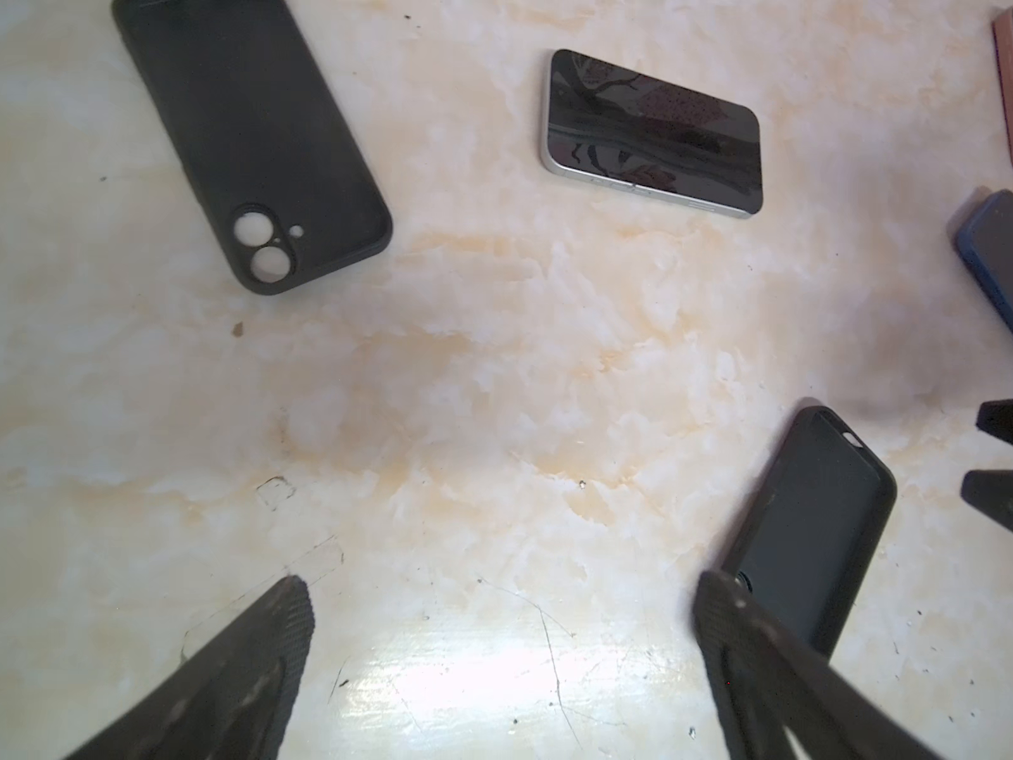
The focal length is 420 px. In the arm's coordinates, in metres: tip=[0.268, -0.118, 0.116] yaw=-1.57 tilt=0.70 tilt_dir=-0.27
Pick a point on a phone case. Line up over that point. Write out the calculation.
Phone case: pixel (806, 526)
Where the gripper would land: (445, 530)
Offset right in the picture ~ 0.203 m
Offset up in the picture ~ -0.006 m
Picture right, in the arm's axes = (cos(yaw), sin(yaw)) = (cos(-1.57), sin(-1.57)) = (0.001, -1.000)
Picture up, in the arm's axes = (-sin(yaw), cos(yaw)) = (1.000, 0.001)
Move = offset right * picture right + offset up * picture up = 0.203 * (0.001, -1.000) + (-0.006) * (1.000, 0.001) = (-0.006, -0.203) m
Goal = tip + move = (0.268, -0.118) + (-0.006, -0.203) = (0.262, -0.321) m
Length of the move = sqrt((-0.006)**2 + (-0.203)**2) = 0.203 m
Lined up before moving (within 0.02 m)? 0.203 >= 0.02, so no
